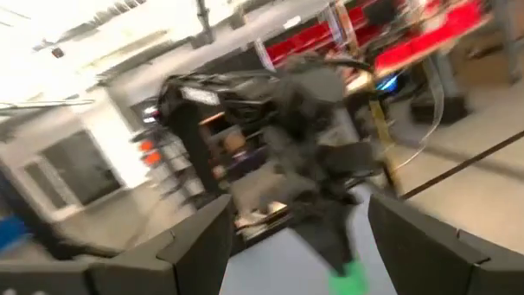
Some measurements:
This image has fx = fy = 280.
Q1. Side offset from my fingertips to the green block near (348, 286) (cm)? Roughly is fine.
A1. Right: 7 cm.

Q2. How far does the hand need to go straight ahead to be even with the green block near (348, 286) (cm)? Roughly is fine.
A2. Roughly 13 cm.

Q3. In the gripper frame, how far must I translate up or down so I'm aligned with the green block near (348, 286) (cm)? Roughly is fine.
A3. Down: 17 cm.

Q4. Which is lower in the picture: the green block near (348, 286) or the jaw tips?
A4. The green block near (348, 286).

